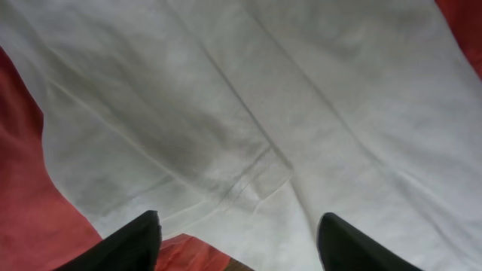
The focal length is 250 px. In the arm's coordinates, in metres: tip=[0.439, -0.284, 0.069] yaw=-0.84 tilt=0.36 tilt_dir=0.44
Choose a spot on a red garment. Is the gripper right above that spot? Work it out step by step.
Red garment: at (459, 22)
Spot straight below the gripper: (229, 185)
Gap right in the image ≈ 0.132 m
Gap up in the image ≈ 0.096 m
Image right, in the arm's axes = (cos(yaw), sin(yaw)) = (cos(-0.84), sin(-0.84)) = (0.667, -0.745)
Image up, in the arm's axes = (-sin(yaw), cos(yaw)) = (0.745, 0.667)
Move = gap right × image right + gap up × image up = 0.132 × (0.667, -0.745) + 0.096 × (0.745, 0.667) = (0.160, -0.034) m
New position = tip + move = (0.439, -0.284) + (0.160, -0.034) = (0.599, -0.318) m
Length of the move = √(0.160² + (-0.034)²) = 0.164 m
Lined up (within 0.02 m)? 0.164 ≥ 0.02, so no
